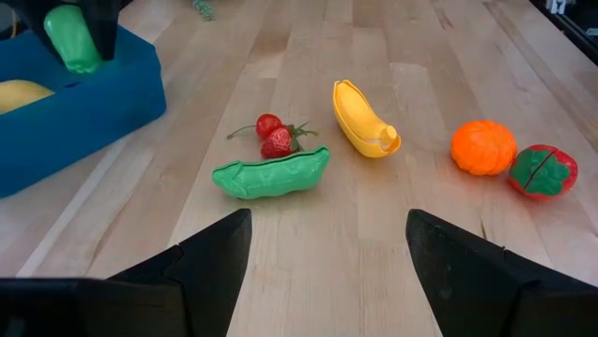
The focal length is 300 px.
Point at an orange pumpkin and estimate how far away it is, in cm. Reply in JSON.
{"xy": [484, 144], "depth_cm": 24.6}
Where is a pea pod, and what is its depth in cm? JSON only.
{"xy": [268, 178], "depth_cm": 22.8}
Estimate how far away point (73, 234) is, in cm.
21.9
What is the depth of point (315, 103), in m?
0.33
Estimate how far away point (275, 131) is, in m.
0.26
